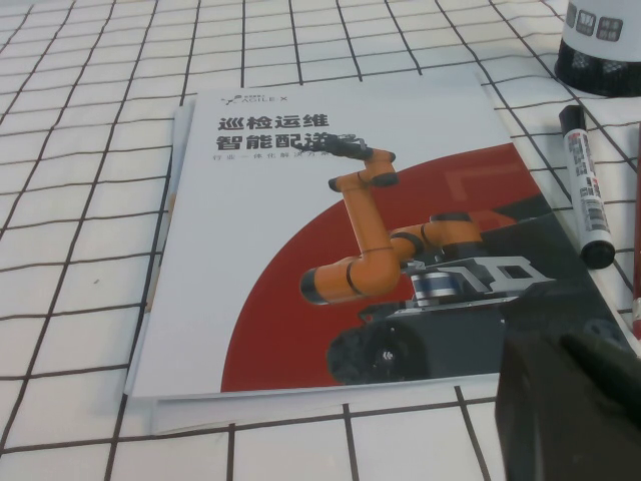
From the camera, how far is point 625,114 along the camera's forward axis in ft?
1.351

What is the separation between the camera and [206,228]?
34.5 cm

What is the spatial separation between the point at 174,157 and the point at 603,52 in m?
0.301

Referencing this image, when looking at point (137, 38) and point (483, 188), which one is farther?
point (137, 38)

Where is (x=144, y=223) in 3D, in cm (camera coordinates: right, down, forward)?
(-10.1, -1.5, 36.4)

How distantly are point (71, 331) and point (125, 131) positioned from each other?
198 millimetres

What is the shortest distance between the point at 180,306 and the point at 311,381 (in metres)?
0.081

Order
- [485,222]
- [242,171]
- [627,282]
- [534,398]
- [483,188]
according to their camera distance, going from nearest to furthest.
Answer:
[534,398]
[627,282]
[485,222]
[483,188]
[242,171]

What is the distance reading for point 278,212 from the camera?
0.352 meters

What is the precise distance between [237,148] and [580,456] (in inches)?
14.12

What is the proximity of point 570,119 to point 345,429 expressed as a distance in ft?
0.851

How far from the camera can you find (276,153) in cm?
40.1

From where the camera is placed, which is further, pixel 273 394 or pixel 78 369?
pixel 78 369

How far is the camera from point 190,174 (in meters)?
0.387

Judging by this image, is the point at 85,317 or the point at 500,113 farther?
the point at 500,113

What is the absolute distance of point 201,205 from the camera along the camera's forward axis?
362mm

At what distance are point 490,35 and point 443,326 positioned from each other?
347 mm

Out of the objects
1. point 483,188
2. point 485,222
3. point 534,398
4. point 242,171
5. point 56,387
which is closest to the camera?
point 534,398

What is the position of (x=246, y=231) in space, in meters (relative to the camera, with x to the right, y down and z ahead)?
(-0.038, -0.010, 0.340)

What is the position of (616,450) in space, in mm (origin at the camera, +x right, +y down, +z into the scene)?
(36, 24, 72)

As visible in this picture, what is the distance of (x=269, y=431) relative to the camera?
0.249 meters

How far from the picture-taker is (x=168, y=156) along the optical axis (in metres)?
0.421

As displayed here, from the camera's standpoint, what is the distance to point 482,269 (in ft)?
1.002
